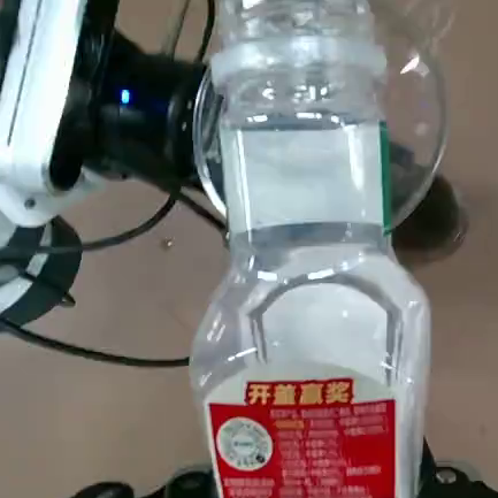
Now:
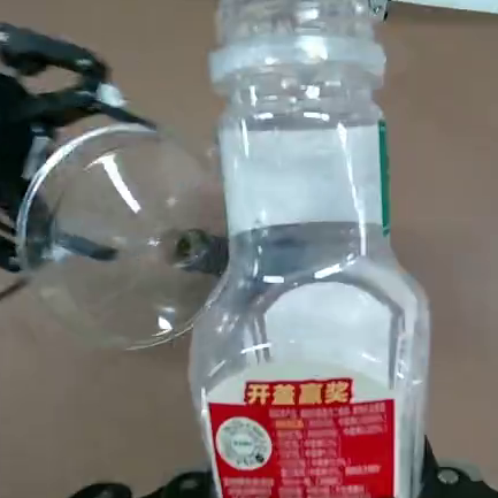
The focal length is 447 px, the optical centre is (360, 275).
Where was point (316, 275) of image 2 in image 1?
moved
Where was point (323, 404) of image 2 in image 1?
moved
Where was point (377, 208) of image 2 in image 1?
moved
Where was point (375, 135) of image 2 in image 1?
moved
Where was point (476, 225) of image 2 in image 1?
out of view
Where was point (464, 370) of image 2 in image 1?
out of view
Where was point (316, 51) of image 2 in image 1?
moved
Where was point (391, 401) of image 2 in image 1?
moved
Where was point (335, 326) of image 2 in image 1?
moved
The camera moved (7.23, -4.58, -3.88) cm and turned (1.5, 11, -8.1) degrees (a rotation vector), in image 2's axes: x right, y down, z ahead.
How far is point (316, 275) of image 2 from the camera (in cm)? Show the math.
In image 1: it moved, so can't triangulate
Depth: about 10.2 cm
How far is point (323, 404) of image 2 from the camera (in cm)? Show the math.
In image 1: it moved, so can't triangulate
Depth: about 9.4 cm
